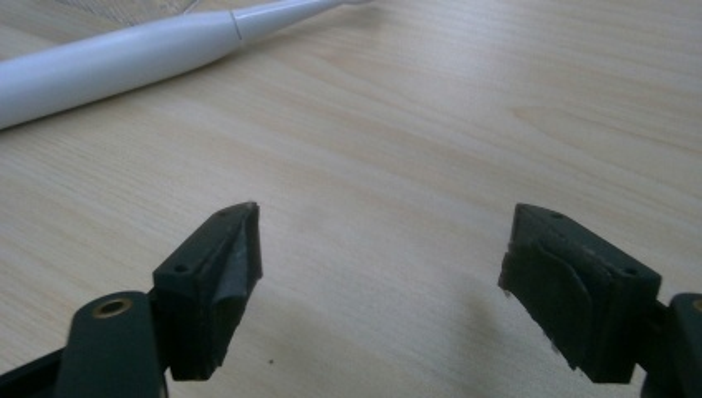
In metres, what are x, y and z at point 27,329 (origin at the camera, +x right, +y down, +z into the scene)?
(-0.109, 0.044, 0.120)

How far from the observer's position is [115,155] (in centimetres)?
15.4

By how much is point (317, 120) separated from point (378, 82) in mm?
37

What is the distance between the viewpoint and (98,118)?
16.5 cm

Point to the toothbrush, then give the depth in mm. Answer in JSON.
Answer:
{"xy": [125, 53], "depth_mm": 162}

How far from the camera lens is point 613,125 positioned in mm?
158

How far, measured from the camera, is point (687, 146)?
15.1 cm

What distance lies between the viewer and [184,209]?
5.56 inches

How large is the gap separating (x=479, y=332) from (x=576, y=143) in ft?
0.309

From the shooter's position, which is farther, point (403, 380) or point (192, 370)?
point (403, 380)

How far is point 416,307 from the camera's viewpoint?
0.122m

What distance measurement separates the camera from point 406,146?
0.154m

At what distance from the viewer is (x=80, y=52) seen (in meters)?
0.159

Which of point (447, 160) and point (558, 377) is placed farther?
point (447, 160)

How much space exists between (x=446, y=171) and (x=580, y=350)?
0.088 meters

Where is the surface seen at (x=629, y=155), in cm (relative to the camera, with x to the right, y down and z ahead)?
(11.7, -1.8, 15.0)

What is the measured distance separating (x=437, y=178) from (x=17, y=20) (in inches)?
9.64

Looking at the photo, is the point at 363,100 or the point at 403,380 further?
the point at 363,100
